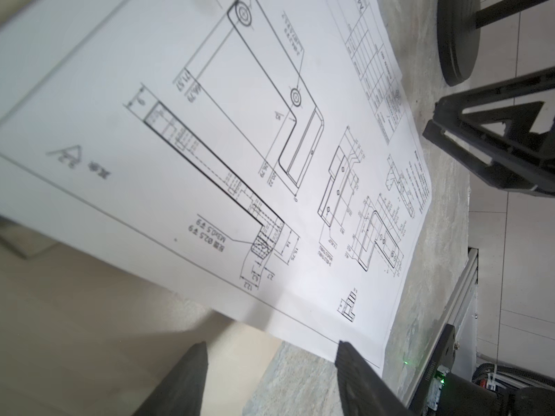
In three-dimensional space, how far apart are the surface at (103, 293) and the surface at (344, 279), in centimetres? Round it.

About 14 centimeters

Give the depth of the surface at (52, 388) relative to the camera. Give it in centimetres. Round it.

About 6 centimeters

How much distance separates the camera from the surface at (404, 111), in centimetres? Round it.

About 22 centimeters

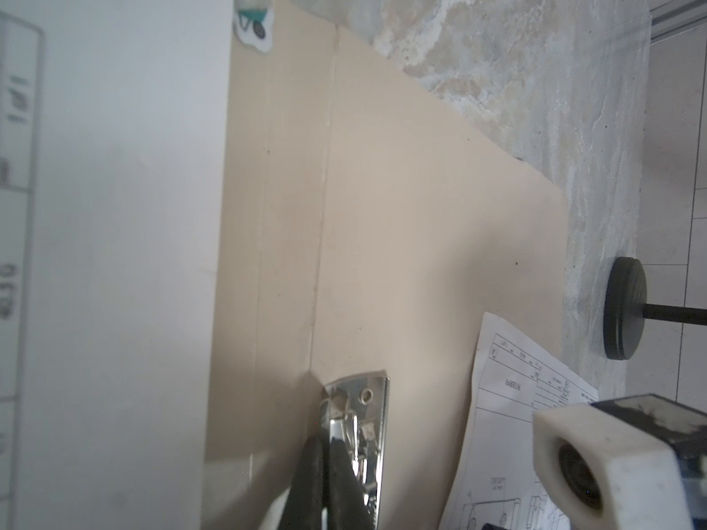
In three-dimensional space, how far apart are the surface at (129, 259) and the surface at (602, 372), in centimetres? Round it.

About 45 centimeters

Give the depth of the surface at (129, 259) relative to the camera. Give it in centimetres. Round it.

About 6 centimeters

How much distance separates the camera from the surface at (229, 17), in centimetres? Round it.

About 7 centimeters

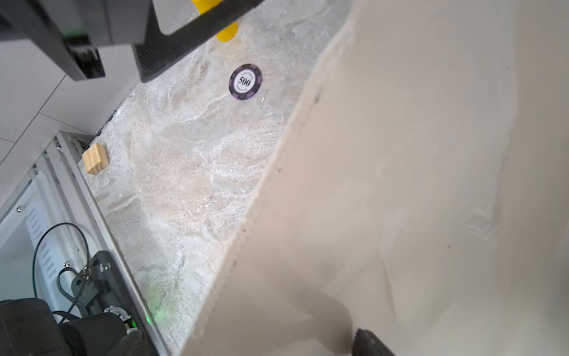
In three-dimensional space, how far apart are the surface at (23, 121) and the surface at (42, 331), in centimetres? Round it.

About 33 centimeters

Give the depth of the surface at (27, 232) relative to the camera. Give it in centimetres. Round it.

About 37 centimeters

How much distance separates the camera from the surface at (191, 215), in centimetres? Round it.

About 30 centimeters

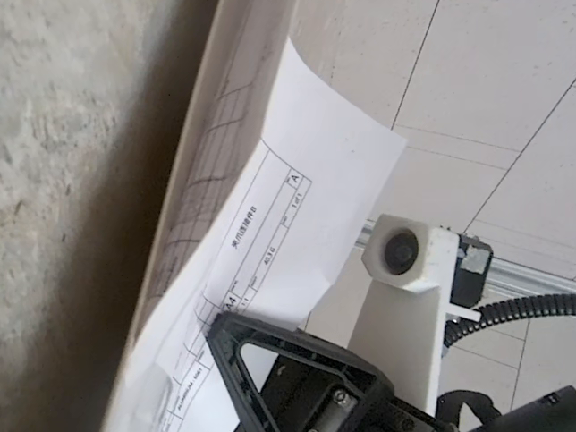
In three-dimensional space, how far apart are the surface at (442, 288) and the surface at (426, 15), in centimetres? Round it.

About 34 centimeters

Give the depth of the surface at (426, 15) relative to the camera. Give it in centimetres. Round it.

About 63 centimeters

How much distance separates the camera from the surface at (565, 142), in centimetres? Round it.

About 76 centimeters

